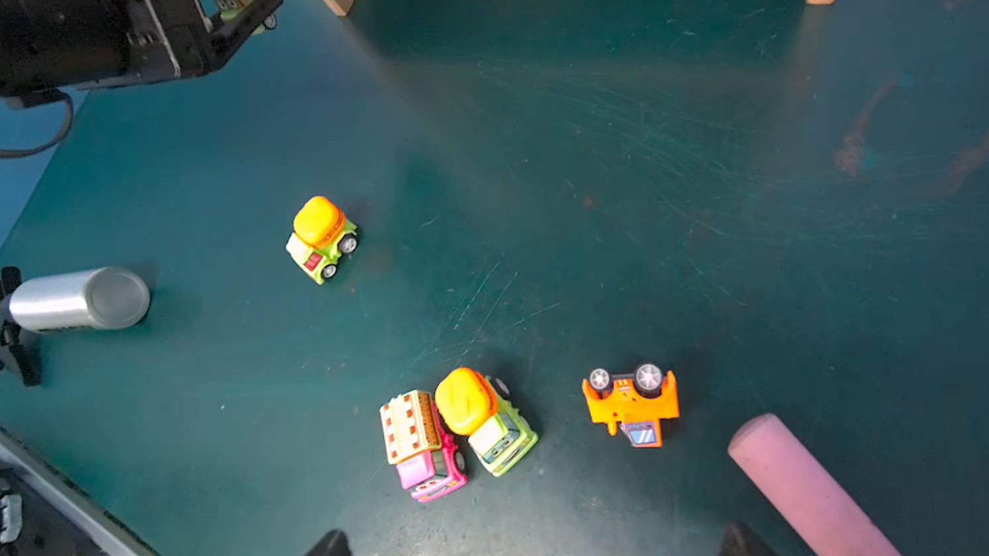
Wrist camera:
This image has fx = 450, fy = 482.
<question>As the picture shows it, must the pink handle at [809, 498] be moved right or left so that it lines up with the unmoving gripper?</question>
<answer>left</answer>
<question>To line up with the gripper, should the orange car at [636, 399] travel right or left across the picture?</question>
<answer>left</answer>
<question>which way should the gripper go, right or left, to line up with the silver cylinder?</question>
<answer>left</answer>
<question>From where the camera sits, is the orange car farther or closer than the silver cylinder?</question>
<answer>closer</answer>
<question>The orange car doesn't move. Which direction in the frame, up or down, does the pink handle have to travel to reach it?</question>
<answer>up</answer>
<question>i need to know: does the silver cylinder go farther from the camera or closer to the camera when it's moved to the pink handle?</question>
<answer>closer</answer>
